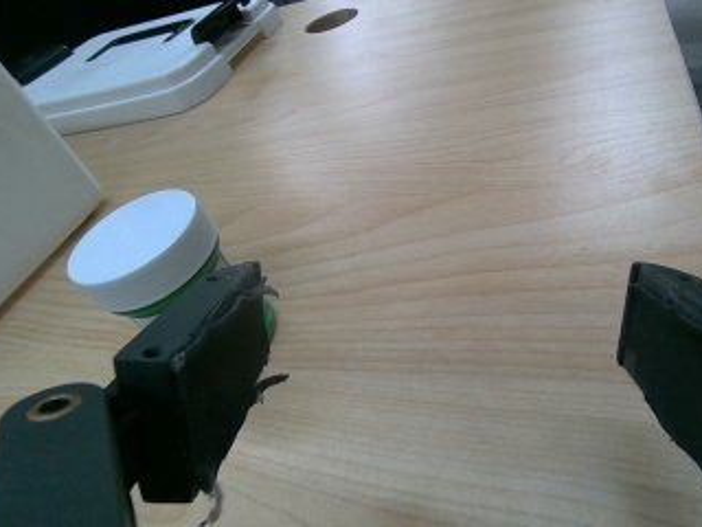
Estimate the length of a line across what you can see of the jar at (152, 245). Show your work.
Real size ≈ 3.8 cm
Endpoints: (89, 296), (201, 207)
Size in the image = √((201 - 89)² + (296 - 207)²) = 143 px
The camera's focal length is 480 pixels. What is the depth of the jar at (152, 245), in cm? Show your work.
Depth = focal length · real size / size in the image = 480 · 3.8 / 143 = 12.8 cm
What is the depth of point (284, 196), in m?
0.233
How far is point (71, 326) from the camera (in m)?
0.206
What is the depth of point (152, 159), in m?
0.308
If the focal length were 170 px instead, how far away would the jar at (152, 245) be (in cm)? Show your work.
Depth = focal length · real size / size in the image = 170 · 3.8 / 143 = 4.5 cm
